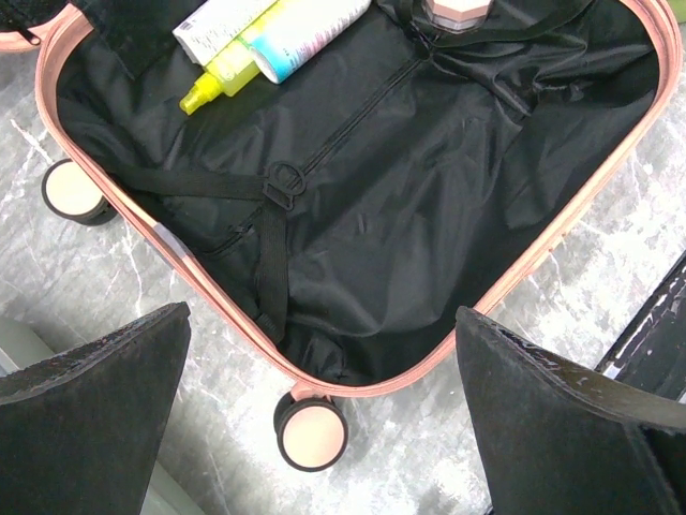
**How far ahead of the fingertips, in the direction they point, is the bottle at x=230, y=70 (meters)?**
roughly 0.344m

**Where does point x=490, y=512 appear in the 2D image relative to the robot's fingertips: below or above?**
below

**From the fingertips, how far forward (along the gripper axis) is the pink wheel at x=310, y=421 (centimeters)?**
roughly 4.5cm

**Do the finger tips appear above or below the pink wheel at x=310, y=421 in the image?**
above

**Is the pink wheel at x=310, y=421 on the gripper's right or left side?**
left

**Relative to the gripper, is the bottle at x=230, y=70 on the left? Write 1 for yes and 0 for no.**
1

